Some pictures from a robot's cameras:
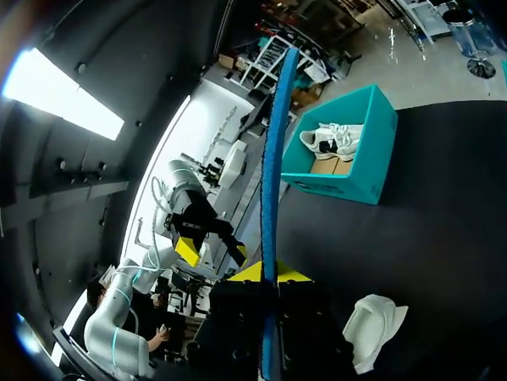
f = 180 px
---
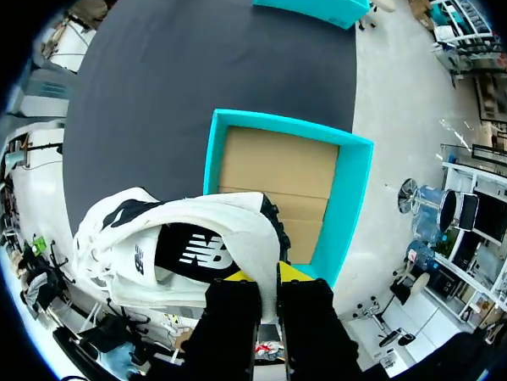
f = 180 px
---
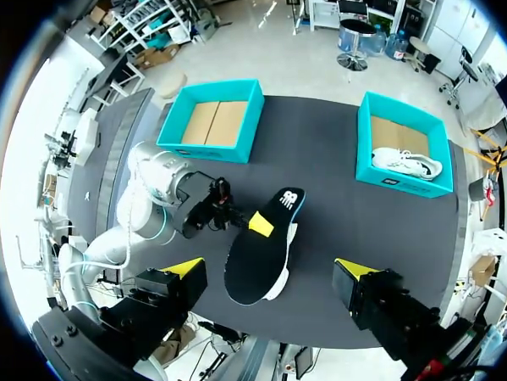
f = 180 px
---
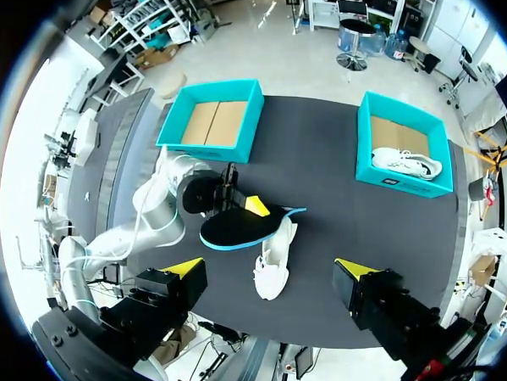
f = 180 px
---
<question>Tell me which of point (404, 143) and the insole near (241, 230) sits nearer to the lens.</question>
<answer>The insole near (241, 230).</answer>
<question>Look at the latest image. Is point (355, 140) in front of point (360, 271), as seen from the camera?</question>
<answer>Nope.</answer>
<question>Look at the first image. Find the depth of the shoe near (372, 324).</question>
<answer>Roughly 18.8 centimetres.</answer>
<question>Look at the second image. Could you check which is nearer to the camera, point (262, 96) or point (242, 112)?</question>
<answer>Point (242, 112).</answer>
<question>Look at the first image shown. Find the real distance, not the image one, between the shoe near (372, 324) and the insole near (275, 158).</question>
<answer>Roughly 32.8 centimetres.</answer>
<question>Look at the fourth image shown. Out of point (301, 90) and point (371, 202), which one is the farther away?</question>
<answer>Point (301, 90).</answer>
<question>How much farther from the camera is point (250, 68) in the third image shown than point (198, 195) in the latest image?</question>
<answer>148.8 centimetres.</answer>
